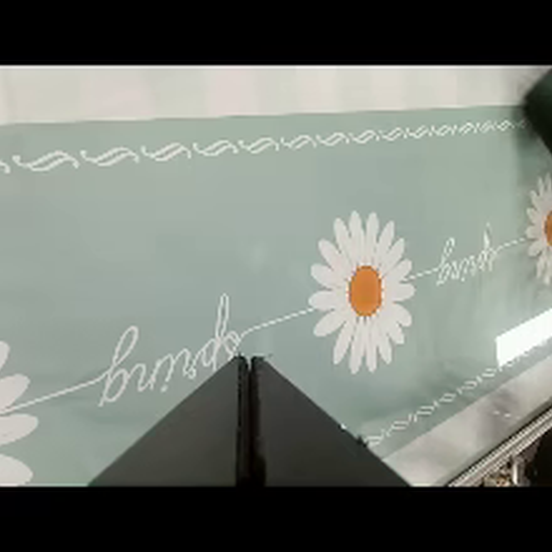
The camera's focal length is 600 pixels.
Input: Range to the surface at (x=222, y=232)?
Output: 14.2 in.
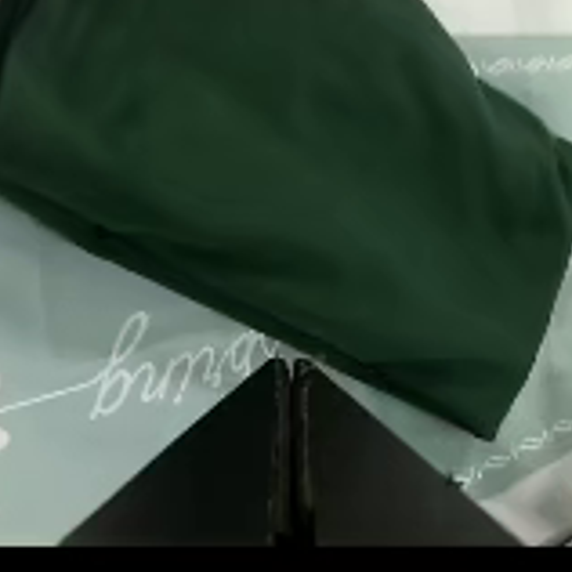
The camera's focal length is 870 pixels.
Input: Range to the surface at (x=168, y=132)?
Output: 13.3 in.
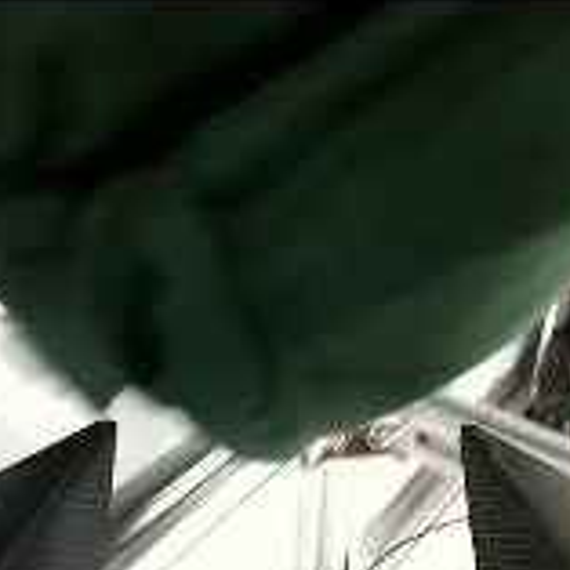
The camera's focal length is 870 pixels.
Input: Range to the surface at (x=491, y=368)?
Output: 18.8 in.
